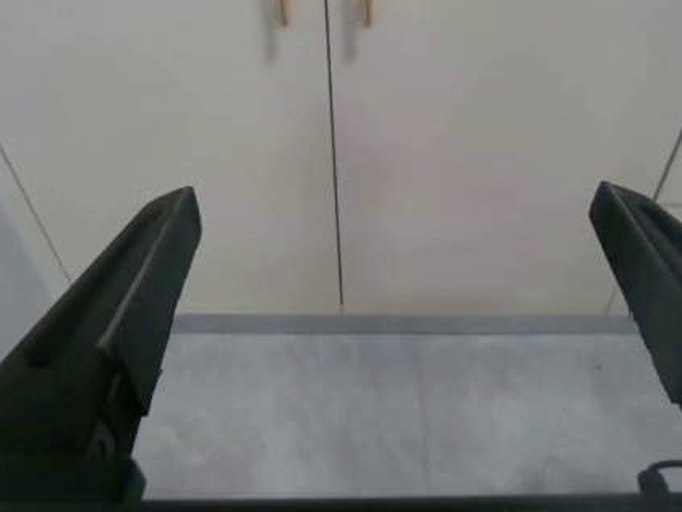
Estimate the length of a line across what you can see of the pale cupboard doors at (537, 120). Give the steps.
Actual size: about 39.7 cm
Edges: (337, 120), (681, 120)
Apparent size = 681 - 337 = 344 px
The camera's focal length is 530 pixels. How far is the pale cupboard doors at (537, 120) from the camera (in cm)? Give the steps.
Distance from the camera = focal length * actual size / apparent size = 530 * 39.7 / 344 = 61.2 cm
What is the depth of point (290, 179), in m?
0.654
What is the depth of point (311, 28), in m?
0.536
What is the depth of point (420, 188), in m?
0.664
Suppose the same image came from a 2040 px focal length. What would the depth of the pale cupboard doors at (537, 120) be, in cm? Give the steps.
Distance from the camera = focal length * actual size / apparent size = 2040 * 39.7 / 344 = 235.4 cm
